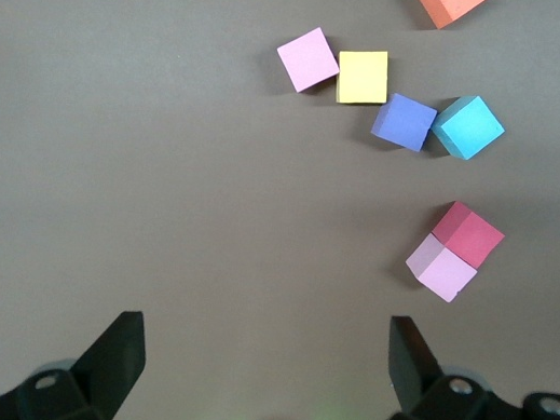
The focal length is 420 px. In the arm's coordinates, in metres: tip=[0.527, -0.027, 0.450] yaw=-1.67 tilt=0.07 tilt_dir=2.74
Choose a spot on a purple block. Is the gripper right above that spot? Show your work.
Purple block: pixel (404, 121)
Spot straight below the gripper: (293, 172)
Gap right in the image ≈ 0.144 m
Gap up in the image ≈ 0.074 m
Image right, in the arm's axes = (cos(yaw), sin(yaw)) = (cos(-1.67), sin(-1.67)) = (-0.099, -0.995)
Image up, in the arm's axes = (-sin(yaw), cos(yaw)) = (0.995, -0.099)
Move = gap right × image right + gap up × image up = 0.144 × (-0.099, -0.995) + 0.074 × (0.995, -0.099) = (0.059, -0.151) m
Goal = tip + move = (0.527, -0.027) + (0.059, -0.151) = (0.586, -0.178) m
Distance to move = √(0.059² + (-0.151)²) = 0.162 m
Lined up (within 0.02 m)? 0.162 ≥ 0.02, so no
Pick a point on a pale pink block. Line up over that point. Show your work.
Pale pink block: pixel (308, 58)
Spot straight below the gripper: (293, 172)
Gap right in the image ≈ 0.022 m
Gap up in the image ≈ 0.153 m
Image right, in the arm's axes = (cos(yaw), sin(yaw)) = (cos(-1.67), sin(-1.67)) = (-0.099, -0.995)
Image up, in the arm's axes = (-sin(yaw), cos(yaw)) = (0.995, -0.099)
Move = gap right × image right + gap up × image up = 0.022 × (-0.099, -0.995) + 0.153 × (0.995, -0.099) = (0.150, -0.037) m
Goal = tip + move = (0.527, -0.027) + (0.150, -0.037) = (0.677, -0.064) m
Distance to move = √(0.150² + (-0.037)²) = 0.154 m
Lined up before moving (within 0.02 m)? 0.154 ≥ 0.02, so no
